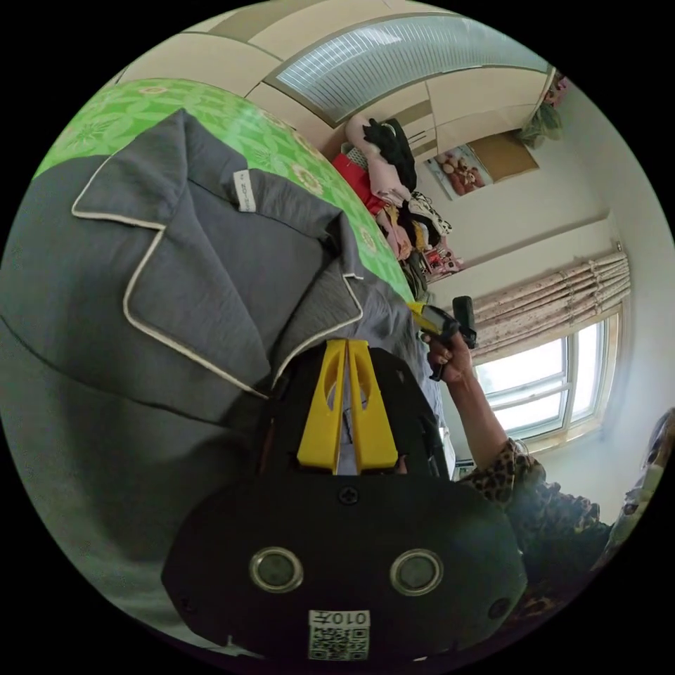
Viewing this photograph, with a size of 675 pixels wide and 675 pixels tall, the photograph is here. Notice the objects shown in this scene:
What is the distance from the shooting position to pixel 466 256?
4.777 ft

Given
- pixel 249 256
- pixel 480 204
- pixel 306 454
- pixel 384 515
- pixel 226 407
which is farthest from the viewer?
pixel 480 204

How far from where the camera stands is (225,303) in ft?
0.34

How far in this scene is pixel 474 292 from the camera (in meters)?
1.46

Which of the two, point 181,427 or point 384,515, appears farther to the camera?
point 181,427

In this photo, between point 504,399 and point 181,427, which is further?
point 504,399

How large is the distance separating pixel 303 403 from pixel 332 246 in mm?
188

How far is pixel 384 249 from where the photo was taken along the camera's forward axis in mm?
473

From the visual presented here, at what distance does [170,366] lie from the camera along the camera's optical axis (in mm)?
74

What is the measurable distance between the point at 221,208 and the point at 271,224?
1.96 inches

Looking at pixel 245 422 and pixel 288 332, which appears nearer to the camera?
pixel 245 422

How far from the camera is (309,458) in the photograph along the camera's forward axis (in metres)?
0.06

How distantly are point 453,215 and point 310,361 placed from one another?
2.00m

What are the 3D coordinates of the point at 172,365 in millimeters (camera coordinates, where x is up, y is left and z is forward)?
(-10, 81, 75)

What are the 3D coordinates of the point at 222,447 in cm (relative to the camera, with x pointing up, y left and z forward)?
(-5.1, 5.9, 8.1)

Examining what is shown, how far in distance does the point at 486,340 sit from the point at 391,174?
4.950 ft

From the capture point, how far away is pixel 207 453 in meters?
0.07

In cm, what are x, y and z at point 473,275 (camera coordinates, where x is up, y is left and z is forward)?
(60.2, -115.8, 142.8)

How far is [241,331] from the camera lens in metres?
0.11

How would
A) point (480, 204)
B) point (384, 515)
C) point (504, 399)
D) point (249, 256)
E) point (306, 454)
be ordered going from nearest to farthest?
point (384, 515), point (306, 454), point (249, 256), point (480, 204), point (504, 399)

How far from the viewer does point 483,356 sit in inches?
60.01

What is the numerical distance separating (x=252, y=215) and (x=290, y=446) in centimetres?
18.2

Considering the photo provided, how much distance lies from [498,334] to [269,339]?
1892 mm
